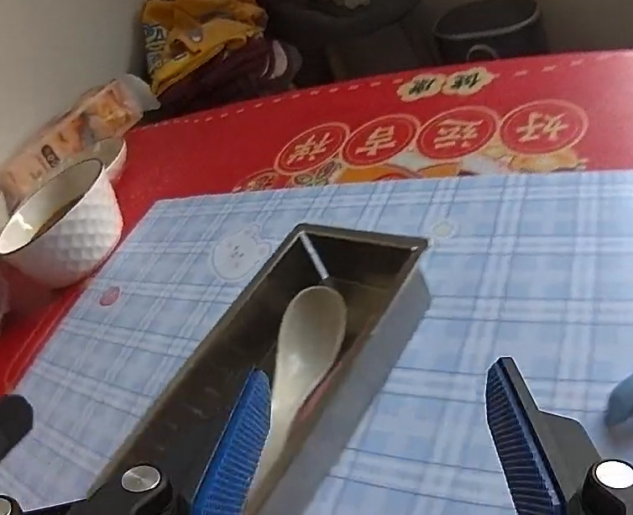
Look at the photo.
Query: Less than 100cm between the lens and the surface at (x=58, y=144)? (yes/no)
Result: Yes.
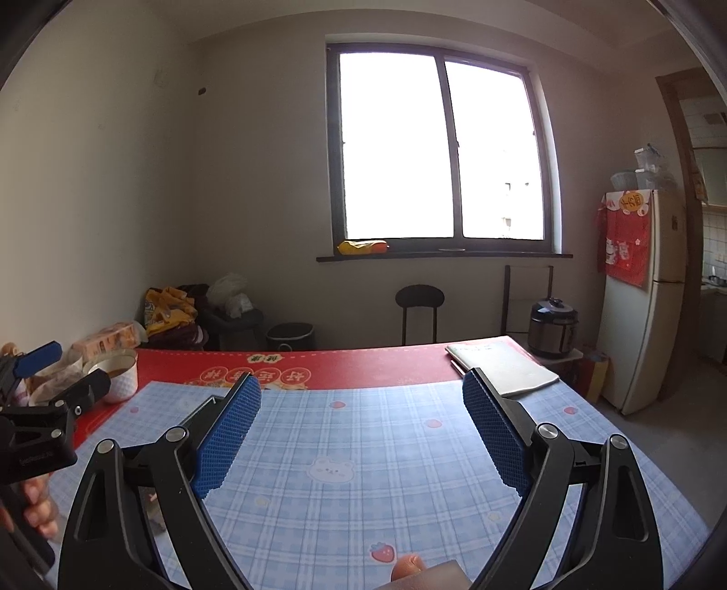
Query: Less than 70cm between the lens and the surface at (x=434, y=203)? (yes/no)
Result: No.
